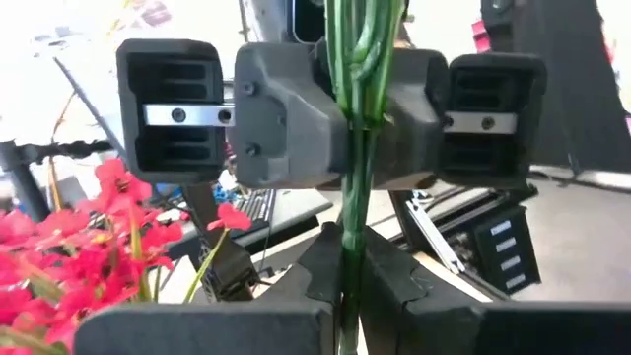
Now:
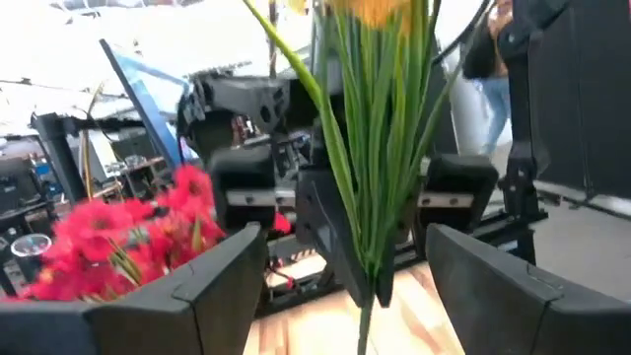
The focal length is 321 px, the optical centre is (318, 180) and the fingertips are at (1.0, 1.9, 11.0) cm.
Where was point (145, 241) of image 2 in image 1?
[72, 253]
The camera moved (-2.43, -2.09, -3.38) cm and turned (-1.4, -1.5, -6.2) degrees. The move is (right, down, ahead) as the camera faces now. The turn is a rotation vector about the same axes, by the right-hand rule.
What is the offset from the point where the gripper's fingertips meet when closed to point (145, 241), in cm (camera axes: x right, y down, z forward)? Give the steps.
Match in image 1: (72, 253)
Lens distortion: small
Corrected for the turn = (72, 253) rotated by (1.4, 1.5, 6.2) degrees = (80, 218)
Disparity in x = 80 − 145 = -65 px
Pixels from centre = 80 − 318 = -238 px
Depth = (focal length × move right − pixels from centre × move ahead) ÷ disparity = (321 × (-2.43) − (-238) × (-3.38)) ÷ (-65) = (-780.03 − 804.44) ÷ (-65) = -1584.47 ÷ (-65) = 24.4 cm
Right of the camera = (x − centre x) × depth ÷ focal length = (145 − 318) × 24.4 ÷ 321 = -13.2 cm
Down from the camera = (y − centre y) × depth ÷ focal length = (241 − 180) × 24.4 ÷ 321 = 4.6 cm
Offset = (right, down, depth) − fingertips = (-13.2, 4.6, 24.4) − (1.0, 1.9, 11.0) = (-14.2, 2.7, 13.4) cm
Between the fingers? no
